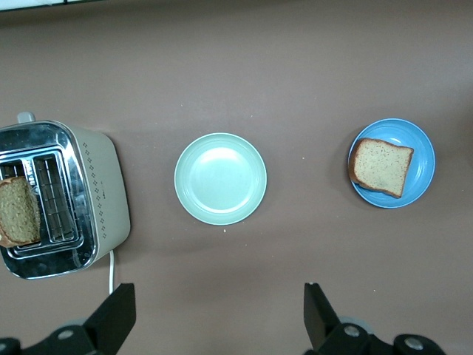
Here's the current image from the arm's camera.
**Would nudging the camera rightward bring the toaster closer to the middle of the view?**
no

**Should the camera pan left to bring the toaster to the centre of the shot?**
yes

